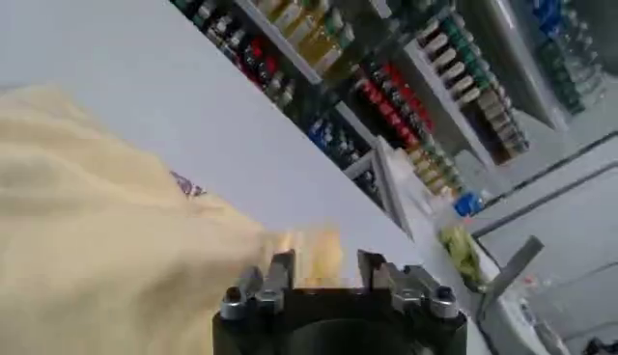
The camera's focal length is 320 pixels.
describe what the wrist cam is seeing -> A tilted view of a dark gripper near a pale yellow cloth on a white surface, with shelves of bottles in the background.
How do the spot at (150, 144) and the spot at (355, 179) compare, which is closer to the camera? -> the spot at (150, 144)
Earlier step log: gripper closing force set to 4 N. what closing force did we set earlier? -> 4 N
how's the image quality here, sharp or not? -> It's soft and a bit blurry overall, especially in the background.
Guess how far the small label seen at (185, 186) is from the lens. -> 0.290 m
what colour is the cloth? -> Pale yellow / cream
